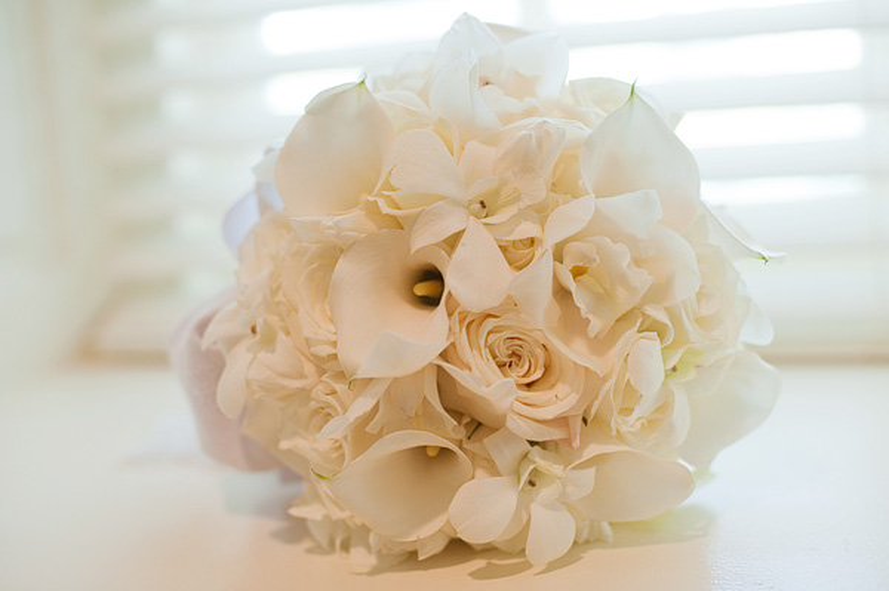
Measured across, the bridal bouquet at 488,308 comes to 0.231 meters.
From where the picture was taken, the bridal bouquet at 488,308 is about 0.588 meters away.
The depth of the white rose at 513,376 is 0.601 meters.
